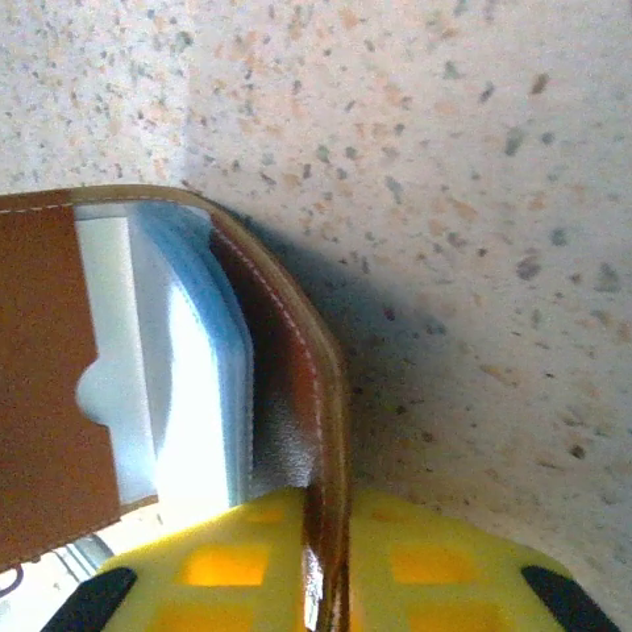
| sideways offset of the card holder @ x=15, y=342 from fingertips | 7.0 centimeters to the left. |
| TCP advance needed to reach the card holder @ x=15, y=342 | 3.3 centimeters. |
